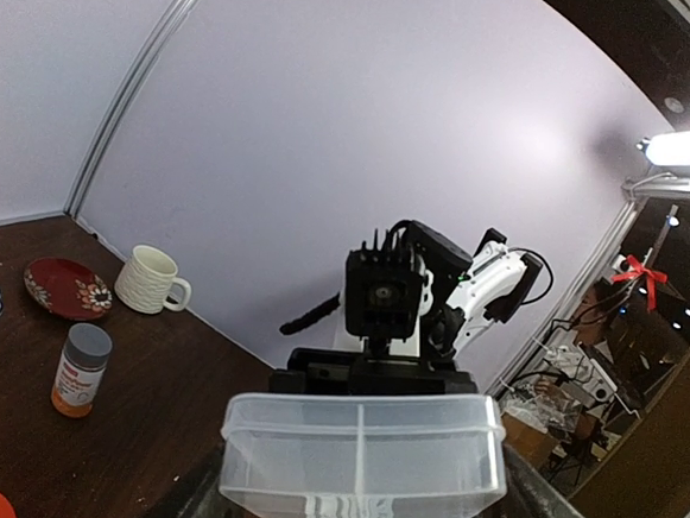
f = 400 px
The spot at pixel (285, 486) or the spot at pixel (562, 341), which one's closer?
The spot at pixel (285, 486) is nearer the lens.
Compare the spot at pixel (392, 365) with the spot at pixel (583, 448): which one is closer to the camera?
The spot at pixel (392, 365) is in front.
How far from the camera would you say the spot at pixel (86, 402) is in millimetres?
That's 368 mm.
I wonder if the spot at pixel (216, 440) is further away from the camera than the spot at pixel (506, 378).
nope
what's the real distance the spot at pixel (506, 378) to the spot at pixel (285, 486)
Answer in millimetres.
Roughly 822 mm.
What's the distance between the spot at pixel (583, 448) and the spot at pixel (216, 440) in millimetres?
Looks like 4286 mm.
